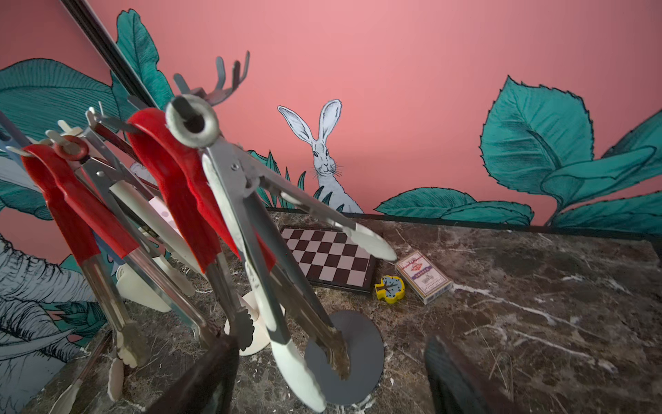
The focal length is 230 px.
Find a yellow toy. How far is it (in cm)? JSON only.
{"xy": [389, 288], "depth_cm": 44.9}
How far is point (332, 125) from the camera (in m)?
0.545
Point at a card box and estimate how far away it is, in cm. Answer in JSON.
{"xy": [423, 276], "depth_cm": 44.3}
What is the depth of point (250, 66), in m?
0.531
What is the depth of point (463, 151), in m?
0.467
